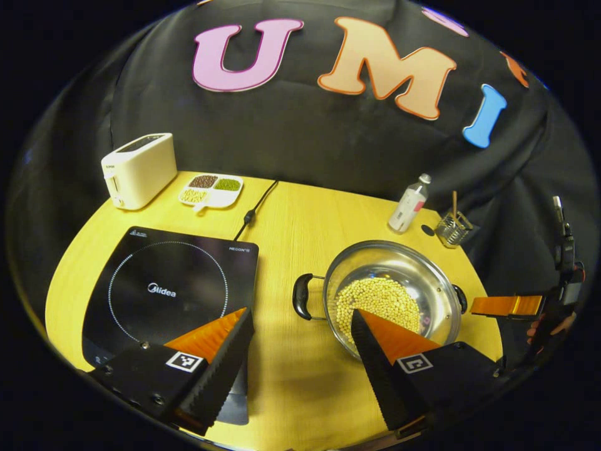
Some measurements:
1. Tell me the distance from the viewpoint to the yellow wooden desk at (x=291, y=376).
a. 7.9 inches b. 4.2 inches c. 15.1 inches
a
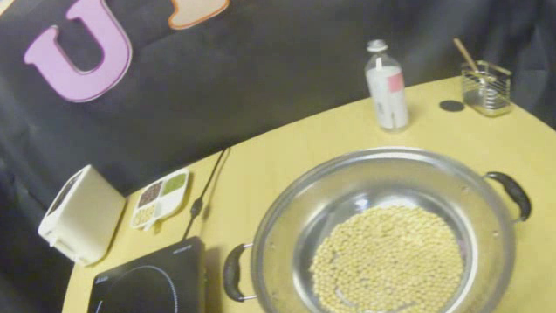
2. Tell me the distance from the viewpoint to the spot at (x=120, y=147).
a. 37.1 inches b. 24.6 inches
b
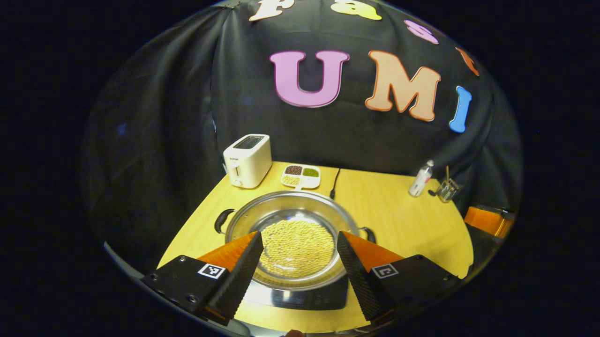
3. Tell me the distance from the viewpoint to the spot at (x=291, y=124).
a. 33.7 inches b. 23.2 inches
b
